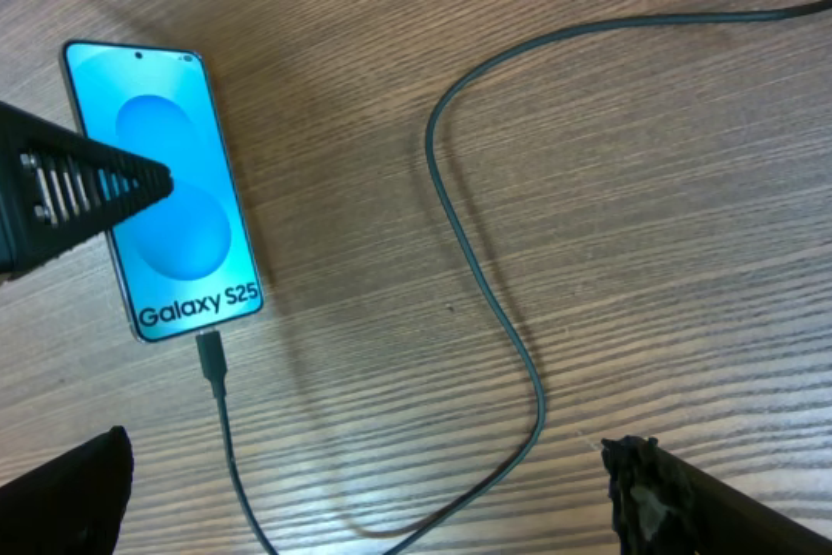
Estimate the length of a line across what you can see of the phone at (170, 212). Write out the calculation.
Physical size ≈ 14.7 cm
Endpoints: (127, 45), (201, 327)
Size in pixels = √((201 - 127)² + (327 - 45)²) = 292 px
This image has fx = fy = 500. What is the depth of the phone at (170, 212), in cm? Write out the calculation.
Distance = focal length · physical size / size in pixels = 500 · 14.7 / 292 = 25.2 cm
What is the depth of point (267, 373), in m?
0.298
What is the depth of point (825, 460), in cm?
23.4
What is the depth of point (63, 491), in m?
0.074
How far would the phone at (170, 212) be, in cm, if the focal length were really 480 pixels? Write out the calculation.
Distance = focal length · physical size / size in pixels = 480 · 14.7 / 292 = 24.2 cm
